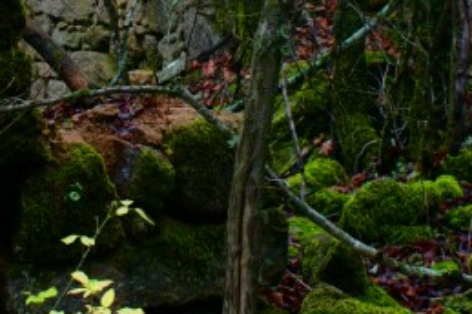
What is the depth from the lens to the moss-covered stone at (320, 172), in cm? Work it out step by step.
Edge pixels: (290, 181), (342, 167)
Real span across the line of sight: about 31.7 cm
Span in pixels = sqrt((342 - 290)^2 + (181 - 167)^2) = 54 px
Focal length: about 910 px
Depth = focal length * real span / span in pixels = 910 * 31.7 / 54 = 534.2 cm
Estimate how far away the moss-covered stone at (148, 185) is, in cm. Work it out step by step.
Edge pixels: (156, 150), (136, 205)
Real span across the line of sight: about 23.0 cm
Span in pixels = sqrt((156 - 136)^2 + (205 - 150)^2) = 59 px
Depth = focal length * real span / span in pixels = 910 * 23.0 / 59 = 354.7 cm
